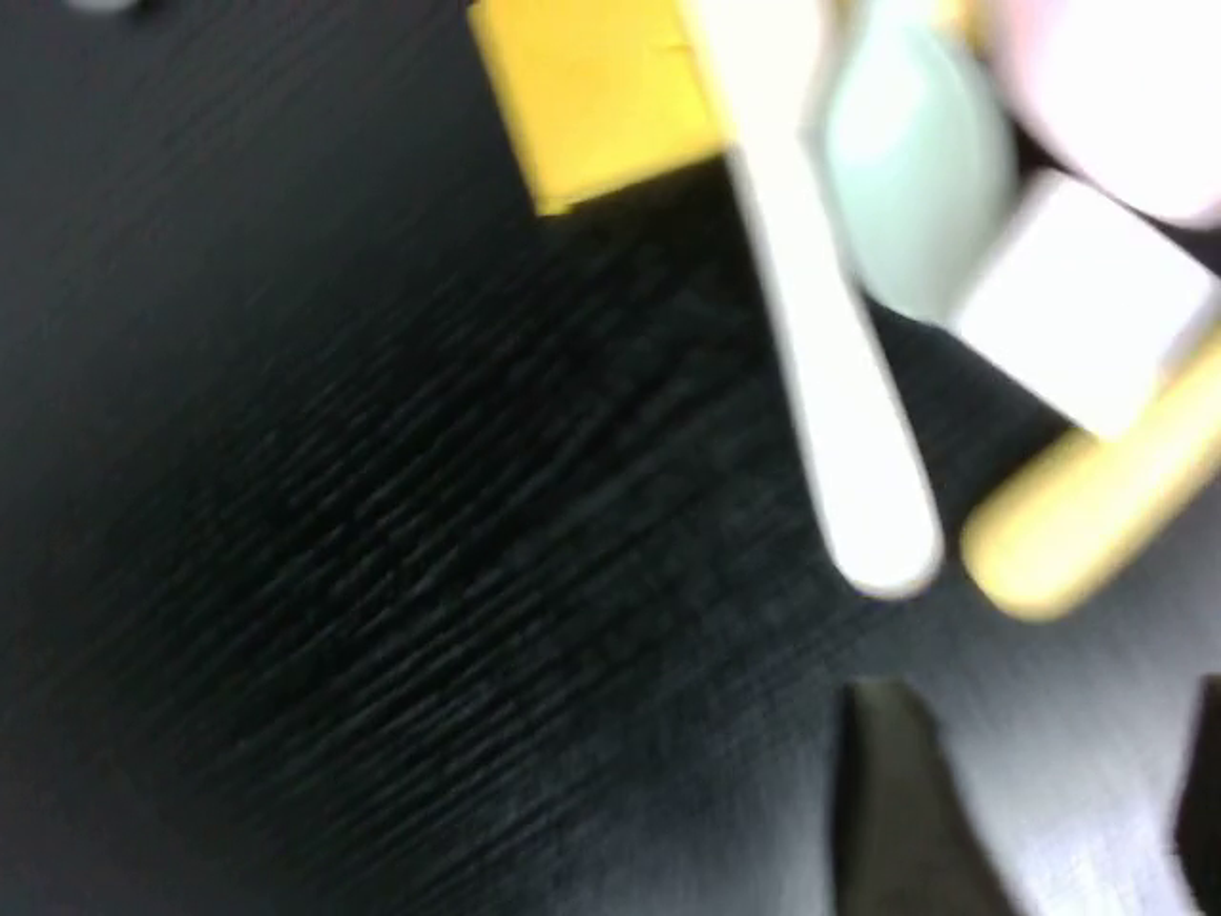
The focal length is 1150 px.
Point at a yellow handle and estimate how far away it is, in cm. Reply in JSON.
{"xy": [1088, 506], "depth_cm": 23.9}
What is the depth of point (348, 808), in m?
0.268
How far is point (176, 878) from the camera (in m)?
0.275
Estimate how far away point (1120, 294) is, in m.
0.227
